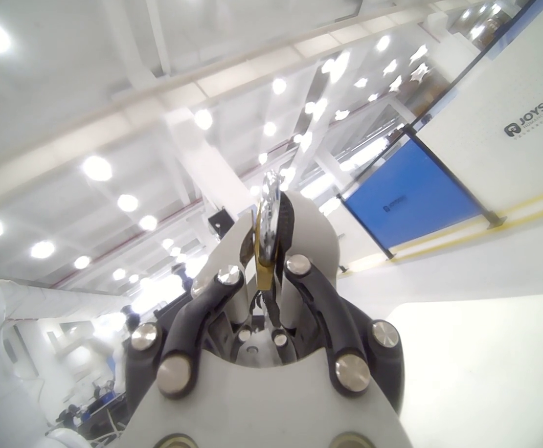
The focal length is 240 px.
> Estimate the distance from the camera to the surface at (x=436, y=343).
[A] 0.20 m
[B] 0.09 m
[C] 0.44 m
C
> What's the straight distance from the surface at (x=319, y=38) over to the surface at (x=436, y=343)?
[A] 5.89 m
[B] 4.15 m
B
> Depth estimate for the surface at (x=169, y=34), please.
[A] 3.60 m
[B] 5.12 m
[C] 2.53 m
C
